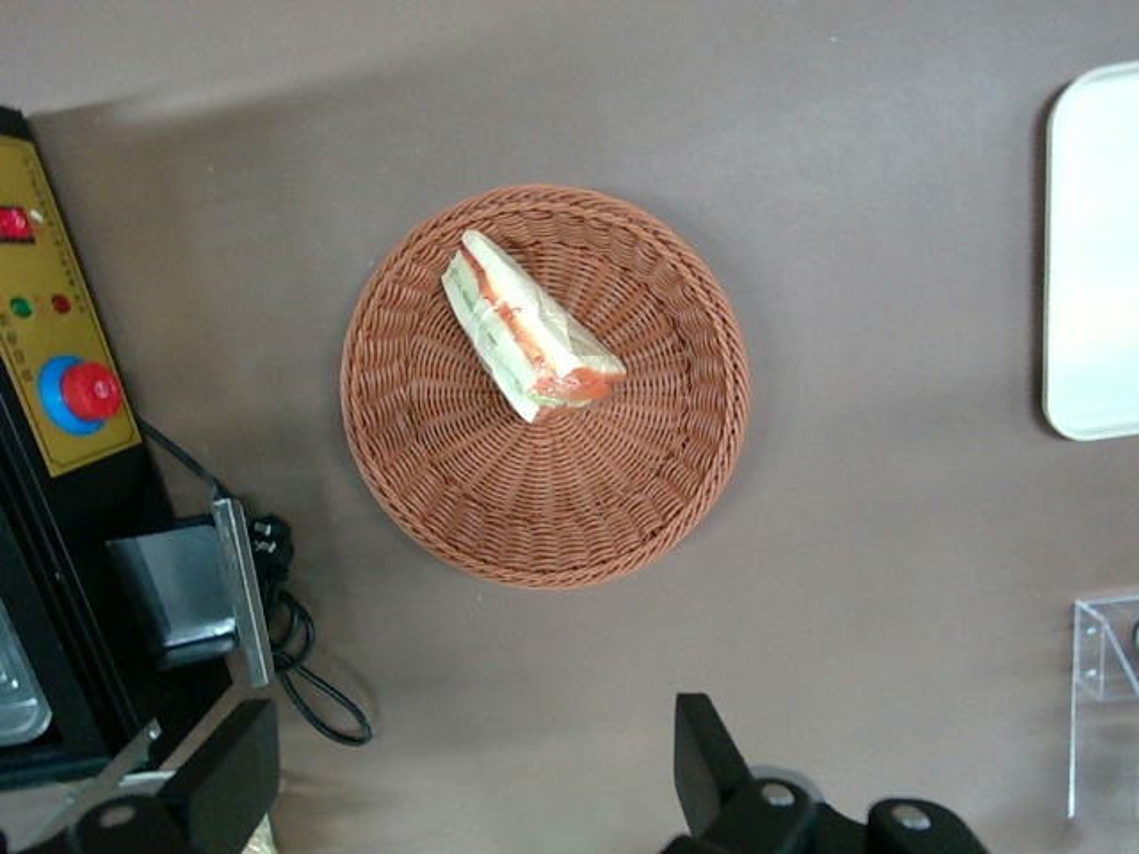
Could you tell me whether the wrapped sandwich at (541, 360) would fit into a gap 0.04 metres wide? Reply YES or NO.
NO
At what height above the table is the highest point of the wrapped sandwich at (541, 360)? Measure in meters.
approximately 0.129 metres
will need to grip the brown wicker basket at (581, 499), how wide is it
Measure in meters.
approximately 0.290 metres
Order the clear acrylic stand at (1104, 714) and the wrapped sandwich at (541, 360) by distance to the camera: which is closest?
the wrapped sandwich
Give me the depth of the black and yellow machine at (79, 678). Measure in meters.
approximately 0.473 metres
